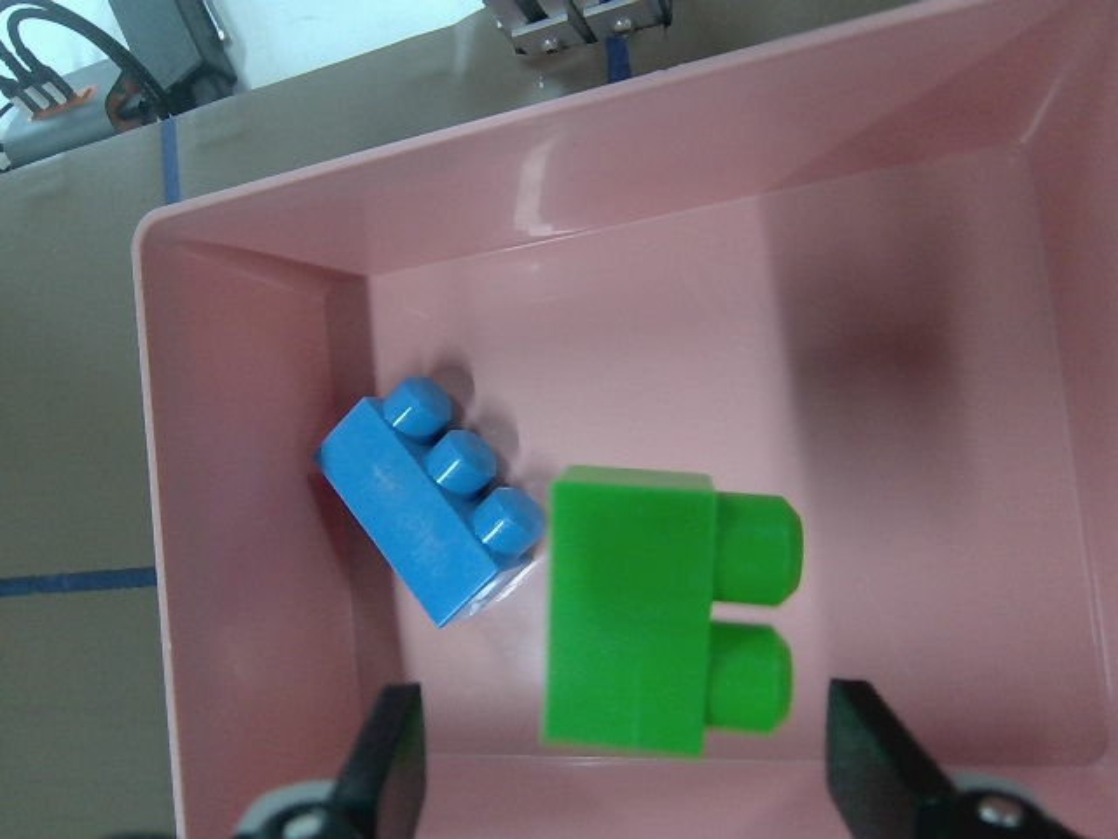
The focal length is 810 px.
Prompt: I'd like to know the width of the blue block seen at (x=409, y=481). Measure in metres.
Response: 0.061

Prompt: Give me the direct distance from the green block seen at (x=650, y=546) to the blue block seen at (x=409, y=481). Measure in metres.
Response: 0.190

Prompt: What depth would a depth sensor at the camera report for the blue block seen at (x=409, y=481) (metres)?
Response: 0.330

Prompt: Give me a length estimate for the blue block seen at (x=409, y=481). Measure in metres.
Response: 0.097

